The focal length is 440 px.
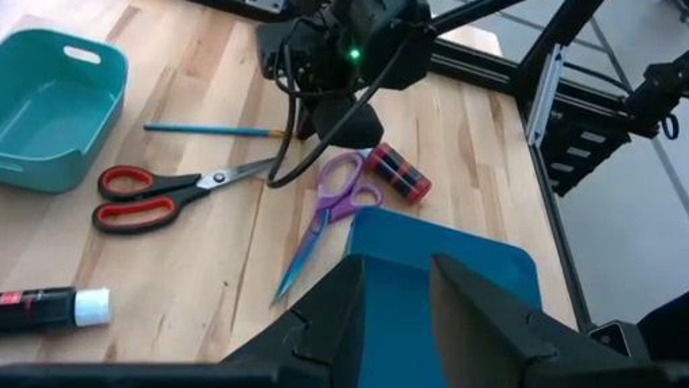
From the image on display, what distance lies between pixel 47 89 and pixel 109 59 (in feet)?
0.244

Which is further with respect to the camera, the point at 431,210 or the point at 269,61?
the point at 431,210

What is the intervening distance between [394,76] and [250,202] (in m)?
0.196

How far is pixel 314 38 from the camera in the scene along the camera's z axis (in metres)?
0.408

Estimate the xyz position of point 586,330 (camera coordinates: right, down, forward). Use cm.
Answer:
(26.4, 14.9, 46.4)

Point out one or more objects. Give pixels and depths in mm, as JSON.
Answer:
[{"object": "blue-handled brush", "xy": [210, 130], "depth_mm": 483}]

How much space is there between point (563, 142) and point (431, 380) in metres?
0.549

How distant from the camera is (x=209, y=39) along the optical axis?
576 millimetres

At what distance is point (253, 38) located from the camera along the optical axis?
0.603 metres

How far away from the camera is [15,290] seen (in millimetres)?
340

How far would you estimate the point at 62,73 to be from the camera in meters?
0.456

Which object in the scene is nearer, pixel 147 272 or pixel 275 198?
pixel 147 272

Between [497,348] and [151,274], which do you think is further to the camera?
[151,274]

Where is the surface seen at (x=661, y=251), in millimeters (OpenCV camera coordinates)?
(1393, 251, 1854)

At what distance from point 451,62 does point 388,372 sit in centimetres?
49.1

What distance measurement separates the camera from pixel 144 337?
1.134 ft

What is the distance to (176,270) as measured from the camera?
384 mm

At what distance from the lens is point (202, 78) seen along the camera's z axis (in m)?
0.531
